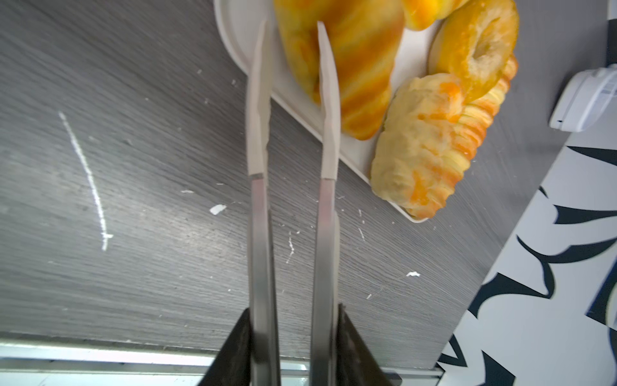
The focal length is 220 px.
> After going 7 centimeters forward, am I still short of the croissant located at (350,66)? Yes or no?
Yes
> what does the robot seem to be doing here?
handling bread or pastries on a plate
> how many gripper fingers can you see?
two fingers
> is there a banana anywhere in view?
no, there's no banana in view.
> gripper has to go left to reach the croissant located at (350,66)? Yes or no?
No
